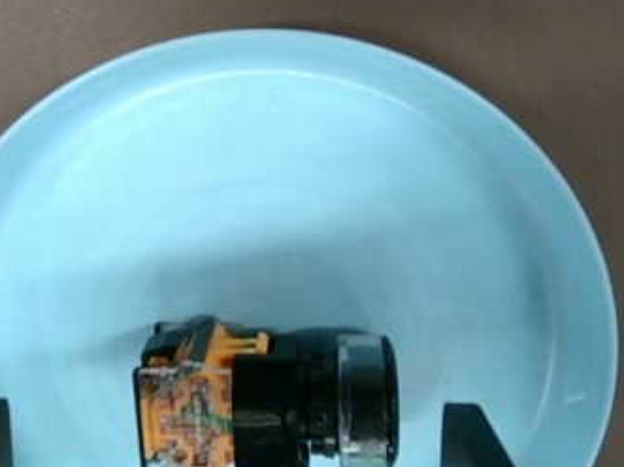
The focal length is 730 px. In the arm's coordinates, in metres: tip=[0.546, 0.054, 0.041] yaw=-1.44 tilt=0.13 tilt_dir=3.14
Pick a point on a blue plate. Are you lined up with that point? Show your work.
Blue plate: pixel (98, 196)
Spot straight below the gripper: (231, 402)
Gap right in the image ≈ -0.036 m
Gap up in the image ≈ 0.046 m
Image right, in the arm's axes = (cos(yaw), sin(yaw)) = (cos(-1.44), sin(-1.44)) = (0.130, -0.991)
Image up, in the arm's axes = (-sin(yaw), cos(yaw)) = (0.991, 0.130)
Move = gap right × image right + gap up × image up = -0.036 × (0.130, -0.991) + 0.046 × (0.991, 0.130) = (0.041, 0.042) m
New position = tip + move = (0.546, 0.054) + (0.041, 0.042) = (0.587, 0.096) m
Distance to move = √(0.041² + 0.042²) = 0.059 m
Lined up (within 0.02 m)? 0.059 ≥ 0.02, so no
